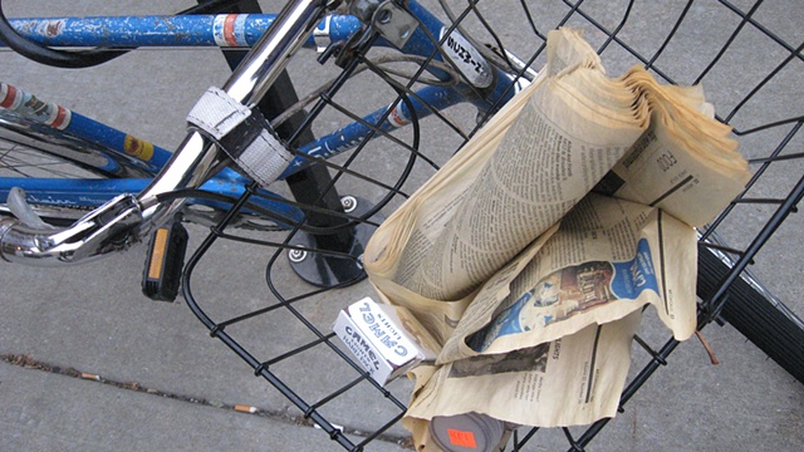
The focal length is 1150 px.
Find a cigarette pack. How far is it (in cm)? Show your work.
Location: (382, 339)
Opposite edges: (339, 313), (431, 360)
Size in pixels = √((431 − 339)² + (360 − 313)²) = 103 px
True size ≈ 7.9 cm
Depth = focal length × true size ÷ size in pixels = 1150 × 7.9 ÷ 103 = 88.2 cm
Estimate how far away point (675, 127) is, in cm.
76.2
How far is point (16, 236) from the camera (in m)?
0.942
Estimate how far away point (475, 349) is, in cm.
85.8
